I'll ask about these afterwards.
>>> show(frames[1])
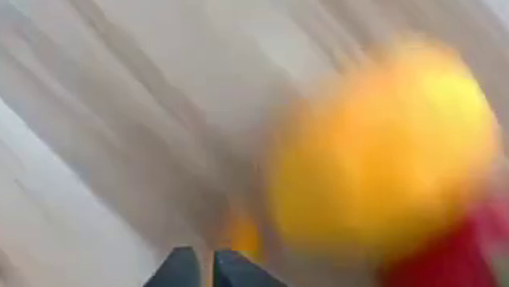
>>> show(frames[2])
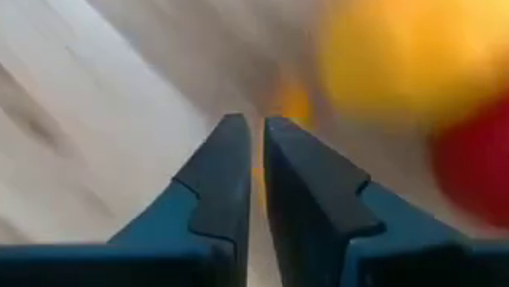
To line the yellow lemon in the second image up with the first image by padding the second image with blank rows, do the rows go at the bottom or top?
top
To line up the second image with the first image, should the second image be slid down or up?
down
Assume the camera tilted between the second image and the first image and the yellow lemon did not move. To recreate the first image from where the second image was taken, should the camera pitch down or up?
up
